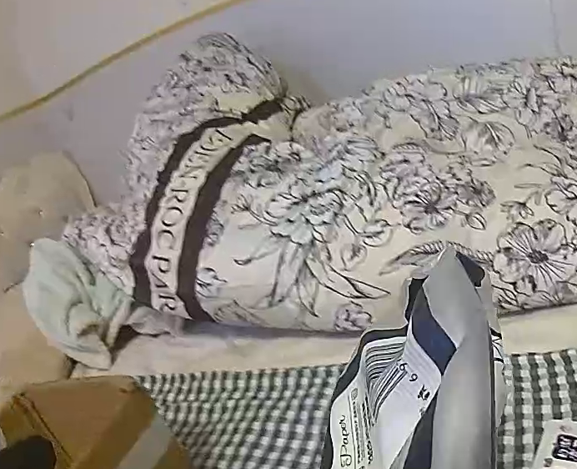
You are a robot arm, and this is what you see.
### What's the depth to the spot at (417, 468)?
(A) 52mm
(B) 89mm
(C) 31mm
(D) 18mm
B

### Tell me how far into the scene the spot at (273, 256) sits, measured from the camera.
(A) 1205mm
(B) 670mm
B

### the camera and the spot at (62, 51) less than 800mm apart?
(A) Yes
(B) No
B

### I need to know which of the spot at (110, 158) and the spot at (306, 407) is farther from the camera.
(A) the spot at (110, 158)
(B) the spot at (306, 407)
A

### So how far away from us is the spot at (245, 163) in this picture?
(A) 777mm
(B) 131mm
(C) 429mm
(D) 237mm
A

### From the camera, how far is the spot at (484, 209)?
(A) 372mm
(B) 601mm
B

### What is the distance between the spot at (110, 158) and the spot at (484, 209), measured point to point?
(A) 2521mm
(B) 1532mm
(C) 930mm
B

### Checking: how far is the spot at (273, 256) from the spot at (62, 51)?
(A) 1542mm
(B) 913mm
A

